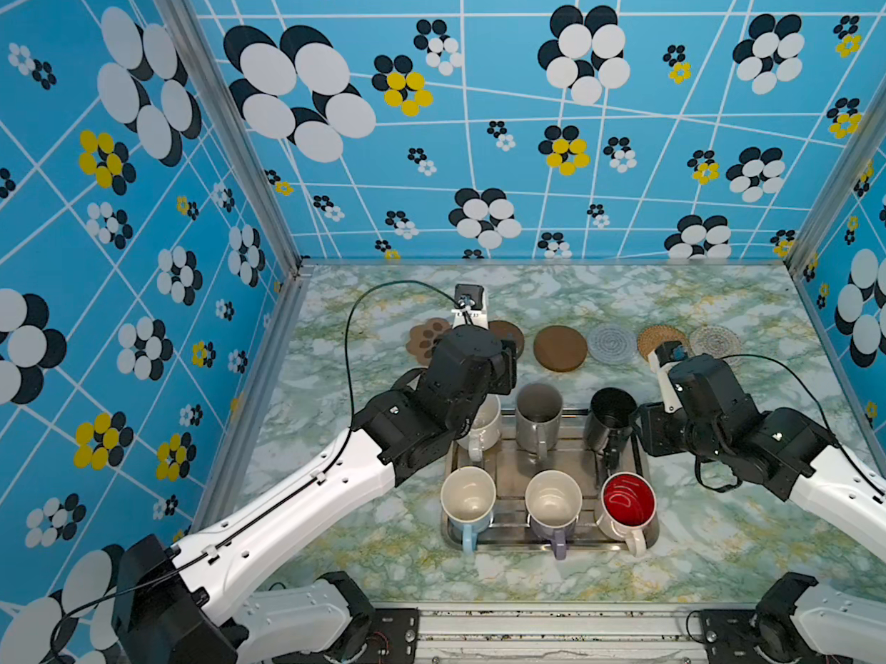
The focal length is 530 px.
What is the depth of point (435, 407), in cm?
55.1
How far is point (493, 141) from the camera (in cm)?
103.8
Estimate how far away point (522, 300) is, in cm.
116.4
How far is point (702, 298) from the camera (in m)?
1.160
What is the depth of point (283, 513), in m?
0.448
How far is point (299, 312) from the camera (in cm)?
114.6
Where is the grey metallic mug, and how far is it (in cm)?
(537, 406), 88.8 cm
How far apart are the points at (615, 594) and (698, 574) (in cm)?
13.4
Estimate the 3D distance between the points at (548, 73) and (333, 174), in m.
0.483
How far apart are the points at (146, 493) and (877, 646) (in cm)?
96.1
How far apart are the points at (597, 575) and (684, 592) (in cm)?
13.0
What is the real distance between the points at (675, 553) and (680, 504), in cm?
8.1
